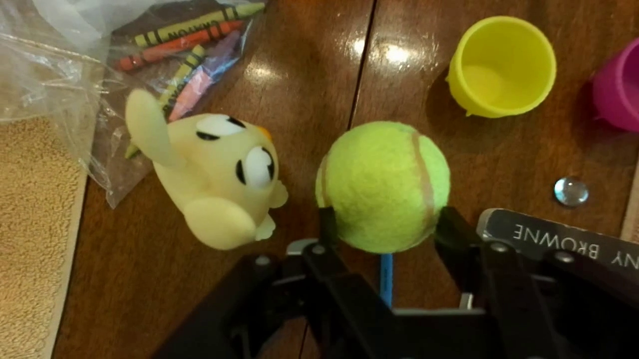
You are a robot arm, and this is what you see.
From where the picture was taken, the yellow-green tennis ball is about 14.6 cm away.
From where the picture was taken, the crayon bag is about 23.1 cm away.
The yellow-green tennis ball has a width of 5.5 cm.
